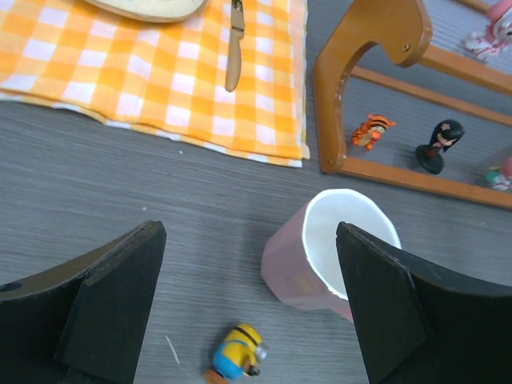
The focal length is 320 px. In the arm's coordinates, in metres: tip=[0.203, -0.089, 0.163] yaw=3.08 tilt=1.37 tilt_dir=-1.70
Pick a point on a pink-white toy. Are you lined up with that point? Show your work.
Pink-white toy: pixel (486, 44)
Spot straight below the gripper: (194, 290)
Gap right in the picture ≈ 0.227 m
Gap up in the picture ≈ 0.208 m
Picture right, in the arm's axes = (cos(yaw), sin(yaw)) = (cos(3.08), sin(3.08)) = (-0.998, 0.062)
Picture up, in the arm's axes = (-sin(yaw), cos(yaw)) = (-0.062, -0.998)
Move = gap right × picture right + gap up × picture up = 0.227 × (-0.998, 0.062) + 0.208 × (-0.062, -0.998) = (-0.239, -0.194) m
Goal = tip + move = (0.203, -0.089) + (-0.239, -0.194) = (-0.036, -0.283) m
Distance to move = √((-0.239)² + (-0.194)²) = 0.308 m
Lined up (within 0.02 m)? 0.308 ≥ 0.02, so no
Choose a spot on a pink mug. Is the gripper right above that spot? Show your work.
Pink mug: pixel (301, 270)
Spot straight below the gripper: (194, 290)
Gap right in the picture ≈ 0.055 m
Gap up in the picture ≈ 0.000 m
Picture right, in the arm's axes = (cos(yaw), sin(yaw)) = (cos(3.08), sin(3.08)) = (-0.998, 0.062)
Picture up, in the arm's axes = (-sin(yaw), cos(yaw)) = (-0.062, -0.998)
Move = gap right × picture right + gap up × picture up = 0.055 × (-0.998, 0.062) + 0.000 × (-0.062, -0.998) = (-0.055, 0.003) m
Goal = tip + move = (0.203, -0.089) + (-0.055, 0.003) = (0.148, -0.086) m
Distance to move = √((-0.055)² + 0.003²) = 0.055 m
Lined up (within 0.02 m)? 0.055 ≥ 0.02, so no
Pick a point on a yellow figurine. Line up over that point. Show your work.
Yellow figurine: pixel (238, 356)
Spot straight below the gripper: (194, 290)
Gap right in the picture ≈ 0.033 m
Gap up in the picture ≈ -0.052 m
Picture right, in the arm's axes = (cos(yaw), sin(yaw)) = (cos(3.08), sin(3.08)) = (-0.998, 0.062)
Picture up, in the arm's axes = (-sin(yaw), cos(yaw)) = (-0.062, -0.998)
Move = gap right × picture right + gap up × picture up = 0.033 × (-0.998, 0.062) + (-0.052) × (-0.062, -0.998) = (-0.030, 0.054) m
Goal = tip + move = (0.203, -0.089) + (-0.030, 0.054) = (0.173, -0.035) m
Distance to move = √((-0.030)² + 0.054²) = 0.062 m
Lined up to begin with (within 0.02 m)? 0.062 ≥ 0.02, so no
